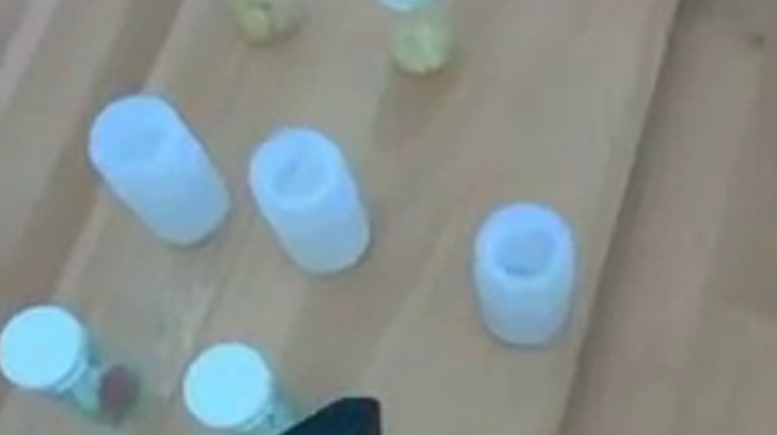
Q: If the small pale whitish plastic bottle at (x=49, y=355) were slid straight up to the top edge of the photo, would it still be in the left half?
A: yes
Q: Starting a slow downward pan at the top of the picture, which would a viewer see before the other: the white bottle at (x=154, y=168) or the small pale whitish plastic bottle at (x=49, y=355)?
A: the white bottle
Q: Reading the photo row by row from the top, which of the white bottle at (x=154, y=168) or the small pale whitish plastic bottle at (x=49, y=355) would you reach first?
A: the white bottle
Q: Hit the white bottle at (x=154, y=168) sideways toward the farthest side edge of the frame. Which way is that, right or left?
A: right
